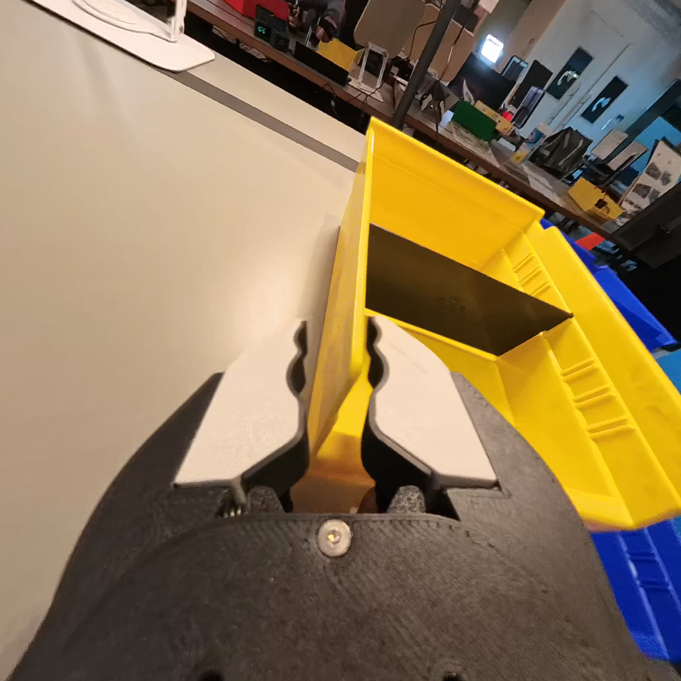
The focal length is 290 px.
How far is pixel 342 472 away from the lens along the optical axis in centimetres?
13.1

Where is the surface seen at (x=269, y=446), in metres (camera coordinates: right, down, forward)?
(-0.017, 0.026, 0.070)

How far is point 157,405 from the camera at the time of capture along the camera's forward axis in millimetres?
156

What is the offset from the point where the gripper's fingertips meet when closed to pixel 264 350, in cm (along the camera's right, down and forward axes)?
(-2.6, 1.2, -4.0)

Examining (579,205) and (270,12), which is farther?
(579,205)

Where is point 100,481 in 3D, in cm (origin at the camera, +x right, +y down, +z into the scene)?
(-10.9, 6.4, 13.0)

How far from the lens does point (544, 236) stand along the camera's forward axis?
296 mm

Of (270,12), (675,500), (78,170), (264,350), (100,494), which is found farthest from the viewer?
(270,12)

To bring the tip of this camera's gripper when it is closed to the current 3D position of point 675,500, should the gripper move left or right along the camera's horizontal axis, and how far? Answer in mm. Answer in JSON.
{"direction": "right", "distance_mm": 182}

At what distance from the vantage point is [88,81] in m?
0.29

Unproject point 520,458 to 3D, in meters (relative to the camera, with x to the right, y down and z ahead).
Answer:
(0.043, 0.028, 0.067)

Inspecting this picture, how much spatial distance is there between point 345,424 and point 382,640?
0.14 m

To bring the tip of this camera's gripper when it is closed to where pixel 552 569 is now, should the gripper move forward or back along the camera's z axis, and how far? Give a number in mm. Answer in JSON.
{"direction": "back", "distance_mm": 95}

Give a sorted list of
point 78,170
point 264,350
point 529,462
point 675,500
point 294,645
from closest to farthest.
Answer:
point 294,645, point 529,462, point 264,350, point 675,500, point 78,170

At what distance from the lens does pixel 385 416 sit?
0.08 meters

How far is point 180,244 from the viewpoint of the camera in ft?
0.74

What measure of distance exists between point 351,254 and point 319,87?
1.71 metres

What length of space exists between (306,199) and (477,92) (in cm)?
266.8

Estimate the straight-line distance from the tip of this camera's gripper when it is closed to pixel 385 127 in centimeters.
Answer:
22.2

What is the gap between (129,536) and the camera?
54mm

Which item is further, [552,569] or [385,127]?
[385,127]

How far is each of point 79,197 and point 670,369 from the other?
770 mm

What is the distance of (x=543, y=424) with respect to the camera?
22.6 centimetres

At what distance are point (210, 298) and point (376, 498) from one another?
172mm

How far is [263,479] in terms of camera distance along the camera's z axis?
0.07 m

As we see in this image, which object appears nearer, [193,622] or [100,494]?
[193,622]

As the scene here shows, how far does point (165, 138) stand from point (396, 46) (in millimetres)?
1760
